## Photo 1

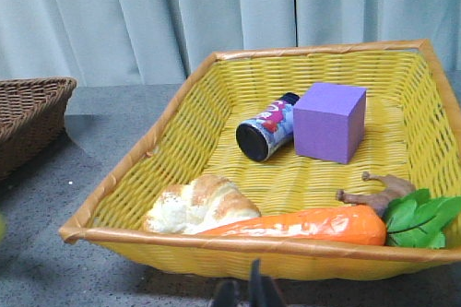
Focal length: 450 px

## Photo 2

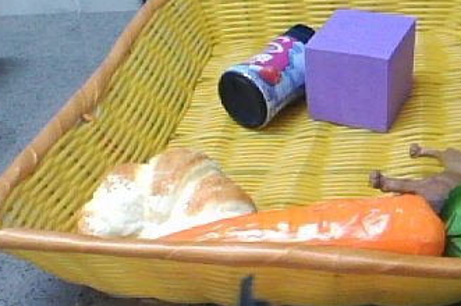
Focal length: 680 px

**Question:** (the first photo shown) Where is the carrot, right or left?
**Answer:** right

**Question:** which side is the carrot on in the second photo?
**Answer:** right

